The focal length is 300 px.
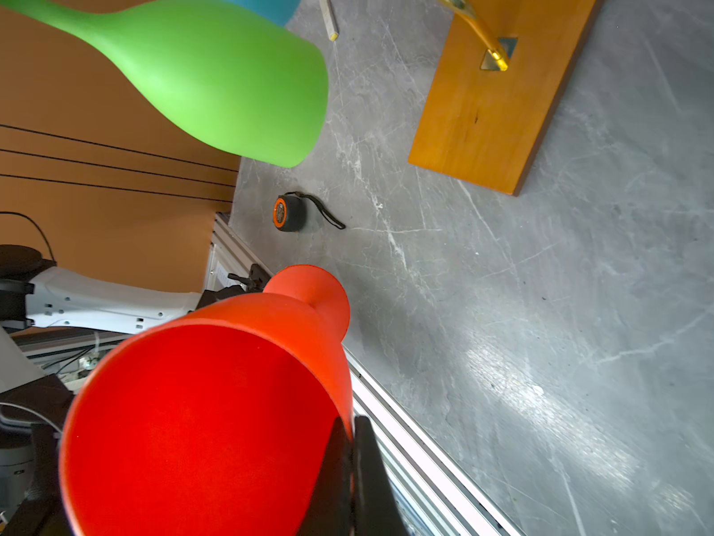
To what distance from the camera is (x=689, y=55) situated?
207 millimetres

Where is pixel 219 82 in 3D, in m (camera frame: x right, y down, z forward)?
(-0.073, -0.092, 0.155)

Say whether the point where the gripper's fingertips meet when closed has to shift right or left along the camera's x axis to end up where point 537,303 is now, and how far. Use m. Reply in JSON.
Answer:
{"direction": "right", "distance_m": 0.166}

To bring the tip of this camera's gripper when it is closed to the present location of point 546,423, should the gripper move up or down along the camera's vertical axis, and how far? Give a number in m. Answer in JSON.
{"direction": "down", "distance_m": 0.083}

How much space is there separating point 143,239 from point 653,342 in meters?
0.813

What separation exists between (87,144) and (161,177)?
12.4 cm

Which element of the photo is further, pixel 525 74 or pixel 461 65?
pixel 461 65

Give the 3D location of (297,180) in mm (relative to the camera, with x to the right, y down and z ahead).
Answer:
(-102, -140, 506)

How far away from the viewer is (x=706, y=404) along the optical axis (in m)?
0.212

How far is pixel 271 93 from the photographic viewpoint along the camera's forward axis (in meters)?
0.170

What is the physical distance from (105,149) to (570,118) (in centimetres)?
70.5

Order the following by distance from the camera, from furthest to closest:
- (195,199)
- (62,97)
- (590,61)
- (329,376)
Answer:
(195,199)
(62,97)
(590,61)
(329,376)

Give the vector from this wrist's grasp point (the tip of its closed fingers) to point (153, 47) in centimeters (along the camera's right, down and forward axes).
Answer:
(-9.7, -14.9, 4.7)

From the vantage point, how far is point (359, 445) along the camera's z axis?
80 mm

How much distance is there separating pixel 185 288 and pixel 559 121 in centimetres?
81.8

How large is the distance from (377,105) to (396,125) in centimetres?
4.3

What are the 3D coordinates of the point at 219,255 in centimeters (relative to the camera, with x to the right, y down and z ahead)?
(-33.0, -3.0, 71.5)

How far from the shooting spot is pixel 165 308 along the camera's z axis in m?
0.434

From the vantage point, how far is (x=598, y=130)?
0.241 meters

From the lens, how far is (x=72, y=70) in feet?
1.519

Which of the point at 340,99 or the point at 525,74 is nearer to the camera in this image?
the point at 525,74

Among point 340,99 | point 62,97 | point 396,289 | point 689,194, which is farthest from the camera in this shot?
point 62,97

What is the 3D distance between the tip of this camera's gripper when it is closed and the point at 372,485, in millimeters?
29

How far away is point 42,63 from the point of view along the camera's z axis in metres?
0.439

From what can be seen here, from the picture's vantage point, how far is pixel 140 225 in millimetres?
632

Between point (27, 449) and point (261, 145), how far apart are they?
0.285 metres

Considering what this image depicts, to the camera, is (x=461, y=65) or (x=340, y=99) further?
(x=340, y=99)
